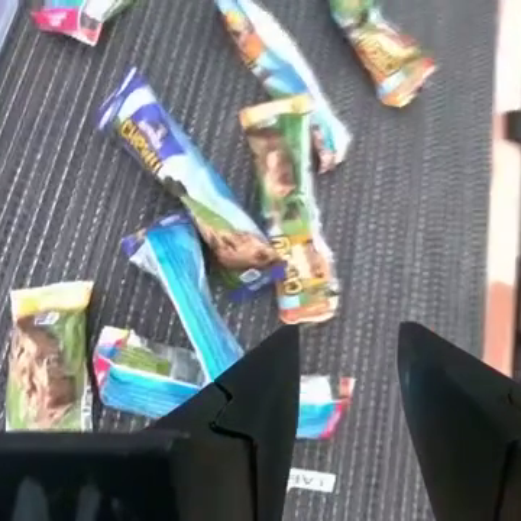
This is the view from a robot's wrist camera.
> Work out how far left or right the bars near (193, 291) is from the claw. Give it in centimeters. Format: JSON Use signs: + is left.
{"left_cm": 7}
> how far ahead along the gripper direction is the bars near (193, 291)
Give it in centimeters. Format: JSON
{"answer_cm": 11}
